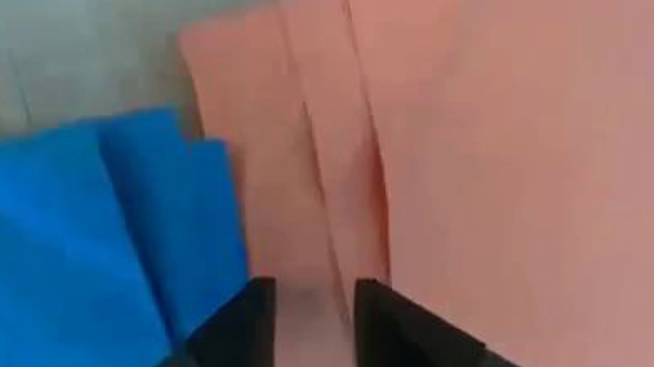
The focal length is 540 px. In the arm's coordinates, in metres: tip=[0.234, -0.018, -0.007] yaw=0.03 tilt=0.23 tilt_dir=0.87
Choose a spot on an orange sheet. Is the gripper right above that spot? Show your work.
Orange sheet: at (581, 50)
Going straight down, the gripper lands at: (305, 281)
Error right in the image ≈ 0.065 m
Error up in the image ≈ 0.053 m
Image right, in the arm's axes = (cos(yaw), sin(yaw)) = (cos(0.03), sin(0.03)) = (1.000, 0.030)
Image up, in the arm's axes = (-sin(yaw), cos(yaw)) = (-0.030, 1.000)
Move = error right × image right + error up × image up = 0.065 × (1.000, 0.030) + 0.053 × (-0.030, 1.000) = (0.063, 0.055) m
Goal = tip + move = (0.234, -0.018) + (0.063, 0.055) = (0.297, 0.037) m
Distance to move = √(0.063² + 0.055²) = 0.084 m
Lined up (within 0.02 m)? 0.084 ≥ 0.02, so no
